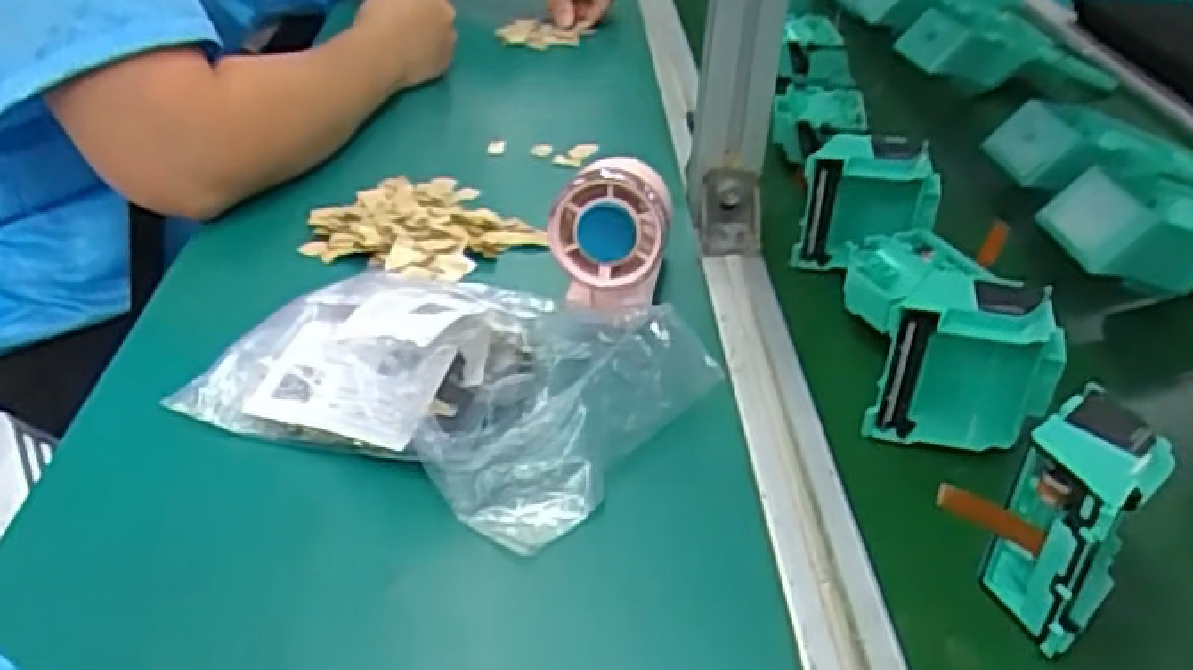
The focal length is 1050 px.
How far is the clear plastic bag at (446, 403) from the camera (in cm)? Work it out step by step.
Opposite edges: (164, 407), (720, 372)
True span ≈ 25.6 cm
Span in pixels = √((720 − 164)² + (407 − 372)²) = 557 px
Depth = focal length × true span / span in pixels = 1050 × 25.6 / 557 = 48.3 cm
